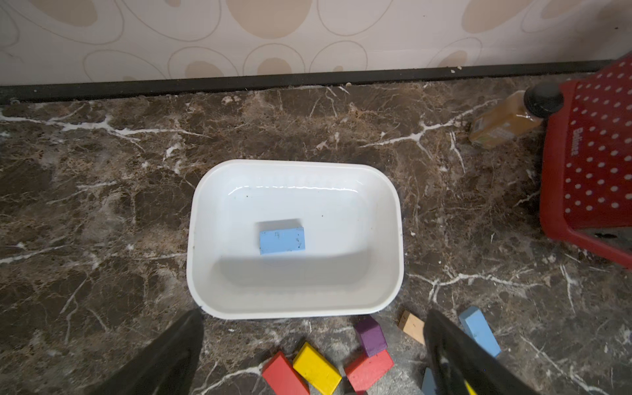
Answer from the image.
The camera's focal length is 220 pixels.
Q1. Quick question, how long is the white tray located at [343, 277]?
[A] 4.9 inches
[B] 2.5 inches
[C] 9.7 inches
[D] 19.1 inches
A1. C

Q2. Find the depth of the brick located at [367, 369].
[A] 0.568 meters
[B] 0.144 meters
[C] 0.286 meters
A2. C

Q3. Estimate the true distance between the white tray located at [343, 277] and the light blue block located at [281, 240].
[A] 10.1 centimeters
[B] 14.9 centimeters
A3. A

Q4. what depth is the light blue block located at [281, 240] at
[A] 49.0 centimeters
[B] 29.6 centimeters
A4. B

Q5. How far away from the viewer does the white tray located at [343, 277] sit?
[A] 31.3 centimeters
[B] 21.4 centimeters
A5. A

